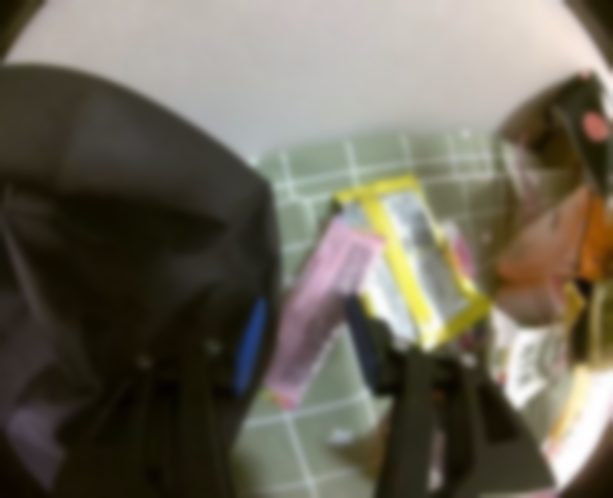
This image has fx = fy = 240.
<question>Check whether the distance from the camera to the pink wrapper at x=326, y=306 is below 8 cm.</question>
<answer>Nope</answer>
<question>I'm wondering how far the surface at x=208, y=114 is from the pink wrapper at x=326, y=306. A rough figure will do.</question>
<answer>The segment joining the pink wrapper at x=326, y=306 and the surface at x=208, y=114 has a length of 15 cm.</answer>
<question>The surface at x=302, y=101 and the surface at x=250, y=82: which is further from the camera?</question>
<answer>As for the surface at x=302, y=101 and the surface at x=250, y=82, the farther away is the surface at x=302, y=101.</answer>
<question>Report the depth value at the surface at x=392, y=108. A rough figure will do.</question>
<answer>The camera is separated from the surface at x=392, y=108 by 17 cm.</answer>
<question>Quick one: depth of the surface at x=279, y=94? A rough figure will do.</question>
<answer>Along the camera's viewing axis, the surface at x=279, y=94 is 14 cm out.</answer>
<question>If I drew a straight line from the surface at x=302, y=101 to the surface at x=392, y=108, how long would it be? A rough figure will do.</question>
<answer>A straight line from the surface at x=302, y=101 to the surface at x=392, y=108 would be 8 cm long.</answer>
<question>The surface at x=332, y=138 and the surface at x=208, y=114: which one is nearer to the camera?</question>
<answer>Depth-wise, of the surface at x=332, y=138 and the surface at x=208, y=114, the nearer is the surface at x=208, y=114.</answer>
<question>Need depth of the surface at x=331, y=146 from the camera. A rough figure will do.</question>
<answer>The scene depth at the surface at x=331, y=146 is 18 cm.</answer>
